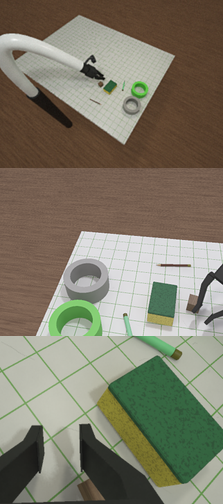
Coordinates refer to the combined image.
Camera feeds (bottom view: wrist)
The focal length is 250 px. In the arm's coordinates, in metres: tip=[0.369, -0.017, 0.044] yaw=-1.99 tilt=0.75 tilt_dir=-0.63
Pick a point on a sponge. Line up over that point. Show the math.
Sponge: at (162, 423)
Going straight down, the gripper lands at: (55, 449)
Gap right in the picture ≈ 0.073 m
Gap up in the picture ≈ 0.012 m
Picture right, in the arm's axes = (cos(yaw), sin(yaw)) = (cos(-1.99), sin(-1.99)) = (-0.407, -0.913)
Picture up, in the arm's axes = (-sin(yaw), cos(yaw)) = (0.913, -0.407)
Move = gap right × picture right + gap up × picture up = 0.073 × (-0.407, -0.913) + 0.012 × (0.913, -0.407) = (-0.019, -0.072) m
New position = tip + move = (0.369, -0.017) + (-0.019, -0.072) = (0.350, -0.089) m
Length of the move = √((-0.019)² + (-0.072)²) = 0.074 m
Lined up already (within 0.02 m)? 0.074 ≥ 0.02, so no
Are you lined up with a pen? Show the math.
Pen: at (146, 337)
Going straight down, the gripper lands at: (55, 449)
Gap right in the picture ≈ 0.092 m
Gap up in the picture ≈ 0.113 m
Picture right, in the arm's axes = (cos(yaw), sin(yaw)) = (cos(-1.99), sin(-1.99)) = (-0.407, -0.913)
Picture up, in the arm's axes = (-sin(yaw), cos(yaw)) = (0.913, -0.407)
Move = gap right × picture right + gap up × picture up = 0.092 × (-0.407, -0.913) + 0.113 × (0.913, -0.407) = (0.066, -0.130) m
New position = tip + move = (0.369, -0.017) + (0.066, -0.130) = (0.435, -0.147) m
Length of the move = √(0.066² + (-0.130)²) = 0.146 m
Lined up (within 0.02 m)? 0.146 ≥ 0.02, so no
